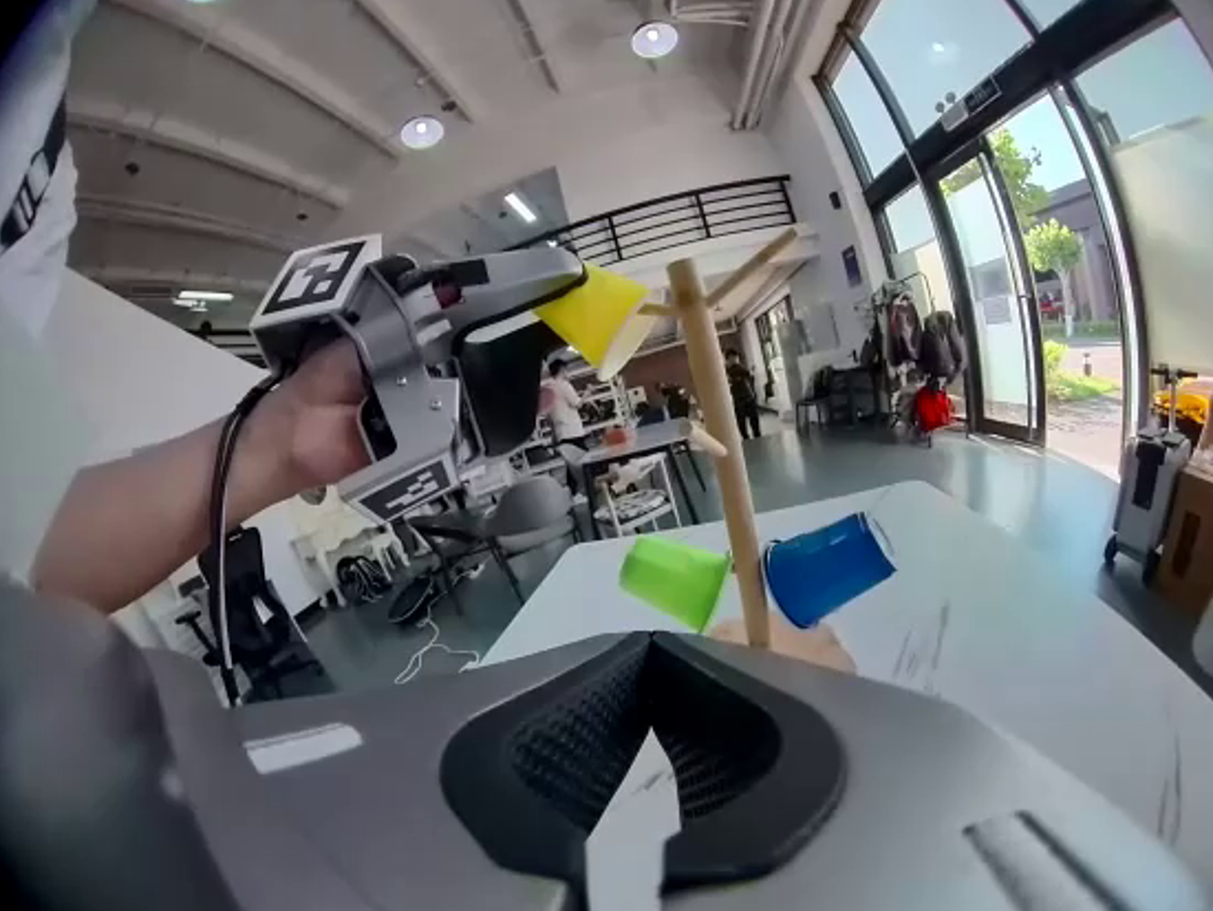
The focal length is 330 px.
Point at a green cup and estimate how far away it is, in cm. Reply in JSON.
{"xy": [680, 581], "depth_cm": 24.0}
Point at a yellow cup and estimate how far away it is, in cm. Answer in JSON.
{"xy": [600, 320], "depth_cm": 19.3}
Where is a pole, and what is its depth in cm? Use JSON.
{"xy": [704, 356], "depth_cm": 20.4}
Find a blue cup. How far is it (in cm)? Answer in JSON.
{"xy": [817, 572], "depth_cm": 20.7}
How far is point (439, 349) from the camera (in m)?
0.163
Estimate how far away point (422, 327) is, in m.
0.150
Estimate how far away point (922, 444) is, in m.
2.660
